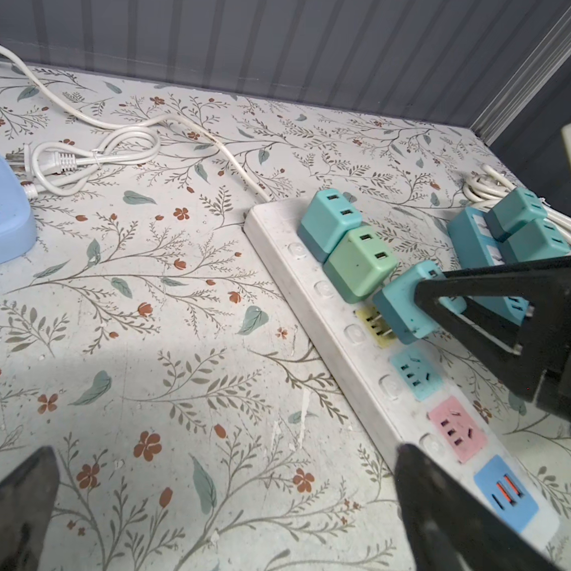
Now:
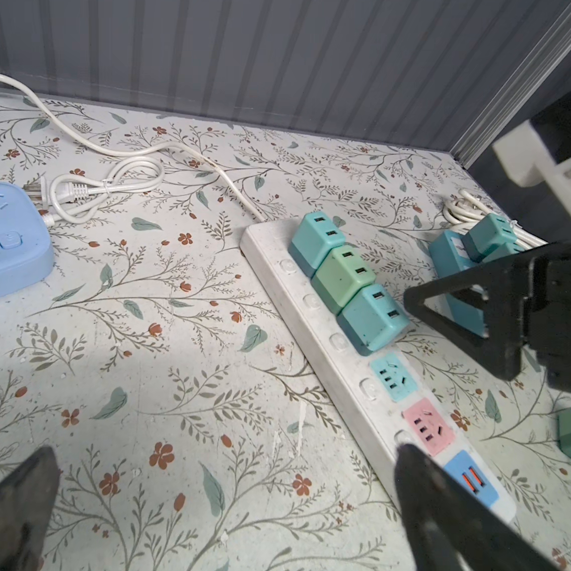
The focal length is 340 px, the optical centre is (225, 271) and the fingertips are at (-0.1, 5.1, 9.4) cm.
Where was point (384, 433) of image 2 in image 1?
[407, 437]
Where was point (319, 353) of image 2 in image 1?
[333, 346]
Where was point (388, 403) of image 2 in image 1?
[411, 402]
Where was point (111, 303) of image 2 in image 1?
[97, 281]
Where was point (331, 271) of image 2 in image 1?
[346, 256]
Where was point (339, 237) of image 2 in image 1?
[354, 217]
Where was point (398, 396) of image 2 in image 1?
[422, 394]
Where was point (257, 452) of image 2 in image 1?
[254, 443]
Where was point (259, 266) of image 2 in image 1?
[263, 247]
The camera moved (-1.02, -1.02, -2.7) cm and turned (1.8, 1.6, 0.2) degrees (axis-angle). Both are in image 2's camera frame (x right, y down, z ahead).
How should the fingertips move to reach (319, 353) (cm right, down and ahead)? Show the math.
Same point in image 1: (333, 346)
Lens distortion: small
With the camera's turn undone = (333, 346) rotated by (-1.8, -1.6, -0.2) degrees = (324, 356)
Parallax in x = 324 - 319 = 5 px, too small to triangulate
Depth ~ 29.4 cm
Right of the camera ~ 8.1 cm
Down from the camera ~ 6.6 cm
Offset = (right, down, depth) - fingertips = (8.1, 6.6, 29.4) - (-0.1, 5.1, 9.4) = (8.2, 1.5, 20.0) cm
Between the fingers? no
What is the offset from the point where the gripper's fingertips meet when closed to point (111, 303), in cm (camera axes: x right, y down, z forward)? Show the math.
Same point in image 1: (97, 281)
Lens distortion: small
With the camera's turn undone = (97, 281) rotated by (-1.8, -1.6, -0.2) degrees = (86, 292)
Parallax in x = 86 - 111 = -25 px
Pixels from centre = 86 - 225 = -139 px
Depth = (focal length * move right - pixels from centre * move ahead) / parallax = (340 * (-1.02) - (-139) * (-2.7)) / (-25) = (-346.8 - 375.3) / (-25) = -722.1 / (-25) = 28.9 cm
Right of the camera ~ -9.8 cm
Down from the camera ~ 2.6 cm
Offset = (right, down, depth) - fingertips = (-9.8, 2.6, 28.9) - (-0.1, 5.1, 9.4) = (-9.7, -2.5, 19.5) cm
Between the fingers? no
